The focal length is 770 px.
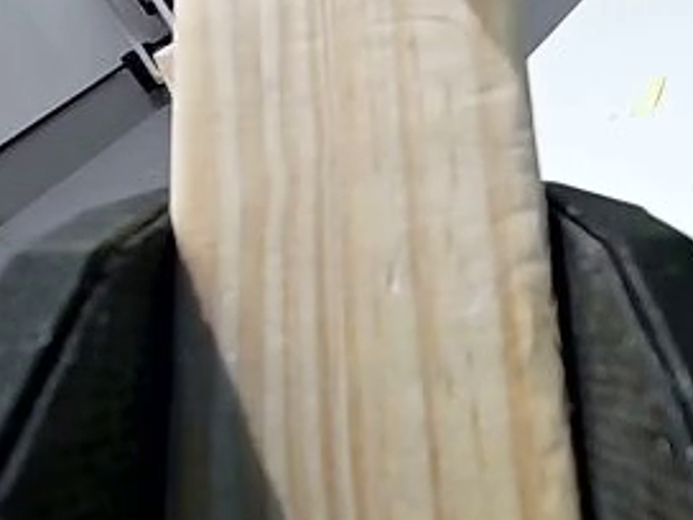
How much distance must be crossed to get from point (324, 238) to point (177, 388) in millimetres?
21

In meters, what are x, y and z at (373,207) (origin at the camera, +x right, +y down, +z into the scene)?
(0.003, -0.006, 0.080)

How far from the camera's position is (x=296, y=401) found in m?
0.08

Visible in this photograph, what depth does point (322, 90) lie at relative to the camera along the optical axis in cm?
8.3

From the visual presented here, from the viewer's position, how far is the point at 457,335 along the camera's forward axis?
0.08m

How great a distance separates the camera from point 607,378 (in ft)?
0.22

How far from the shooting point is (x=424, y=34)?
0.08 m

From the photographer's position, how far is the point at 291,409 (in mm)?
77

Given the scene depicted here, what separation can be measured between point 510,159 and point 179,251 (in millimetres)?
36

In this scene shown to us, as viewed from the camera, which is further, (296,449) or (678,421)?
(296,449)

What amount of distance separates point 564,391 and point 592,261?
1.3cm

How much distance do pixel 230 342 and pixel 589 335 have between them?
0.116 ft

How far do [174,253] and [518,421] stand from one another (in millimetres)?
39

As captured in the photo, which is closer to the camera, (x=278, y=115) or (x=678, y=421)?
(x=678, y=421)

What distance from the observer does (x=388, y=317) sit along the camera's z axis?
7.8cm

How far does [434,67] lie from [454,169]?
0.038 ft

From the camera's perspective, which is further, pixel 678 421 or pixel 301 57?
pixel 301 57

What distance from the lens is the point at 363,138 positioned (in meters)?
0.08

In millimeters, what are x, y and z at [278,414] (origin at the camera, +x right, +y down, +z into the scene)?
(-6, 15, 77)

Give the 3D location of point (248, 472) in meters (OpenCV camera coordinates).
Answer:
(-0.009, 0.020, 0.077)

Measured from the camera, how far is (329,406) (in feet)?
0.25
